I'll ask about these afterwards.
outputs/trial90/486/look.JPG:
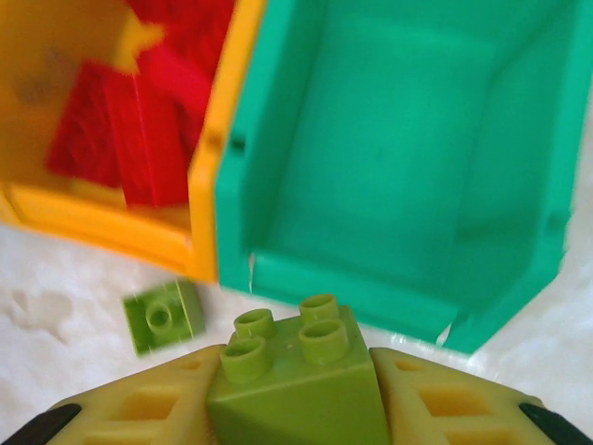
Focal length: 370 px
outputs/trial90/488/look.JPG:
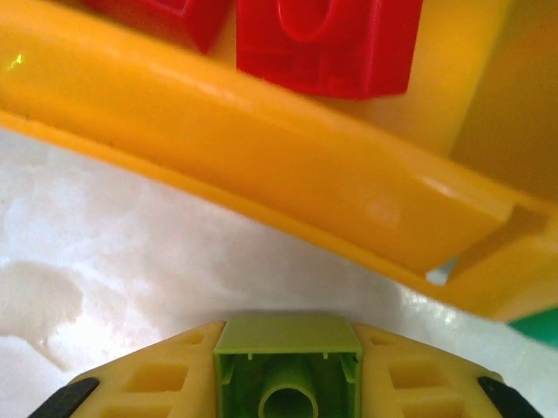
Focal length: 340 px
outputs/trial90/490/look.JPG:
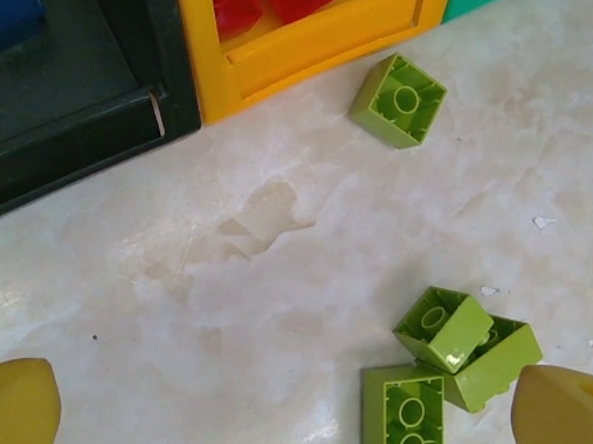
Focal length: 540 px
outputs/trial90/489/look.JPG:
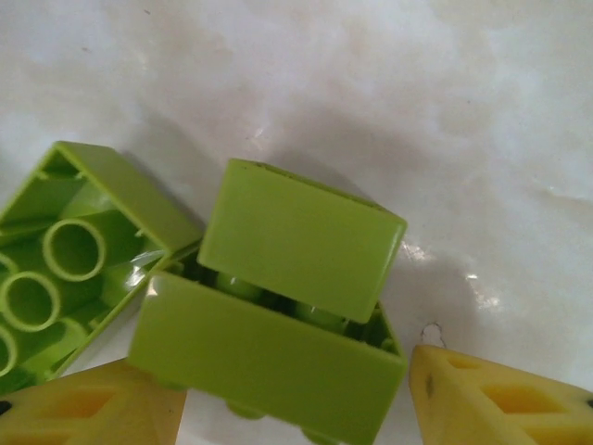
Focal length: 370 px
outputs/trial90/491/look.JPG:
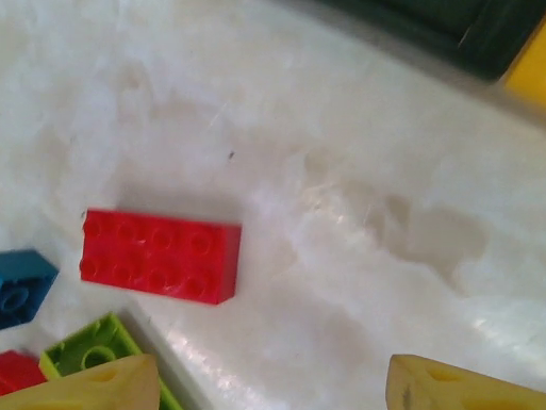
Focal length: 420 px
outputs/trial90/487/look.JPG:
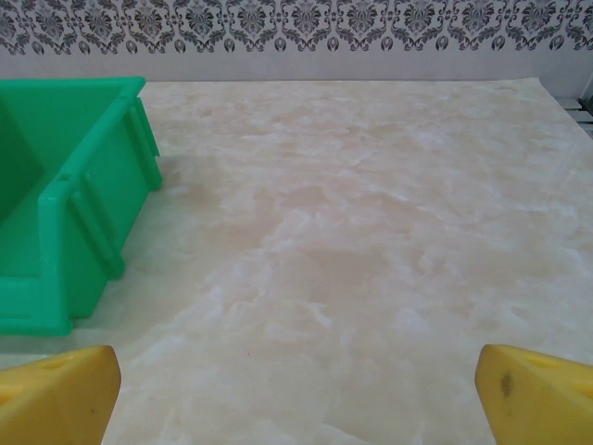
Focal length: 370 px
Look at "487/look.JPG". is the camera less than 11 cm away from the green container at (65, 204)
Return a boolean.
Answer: False
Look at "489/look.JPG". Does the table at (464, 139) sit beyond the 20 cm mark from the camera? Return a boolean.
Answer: False
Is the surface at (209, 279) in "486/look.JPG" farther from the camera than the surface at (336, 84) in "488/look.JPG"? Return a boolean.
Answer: True
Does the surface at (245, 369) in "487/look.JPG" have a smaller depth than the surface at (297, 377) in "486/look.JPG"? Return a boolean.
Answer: False
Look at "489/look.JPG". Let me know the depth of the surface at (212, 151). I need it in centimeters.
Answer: 9.2
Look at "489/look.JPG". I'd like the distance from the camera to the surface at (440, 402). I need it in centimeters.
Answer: 7.6
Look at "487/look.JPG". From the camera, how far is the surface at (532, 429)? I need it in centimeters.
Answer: 7.3
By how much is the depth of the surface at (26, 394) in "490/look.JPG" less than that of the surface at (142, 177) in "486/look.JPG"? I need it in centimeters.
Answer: 10.3
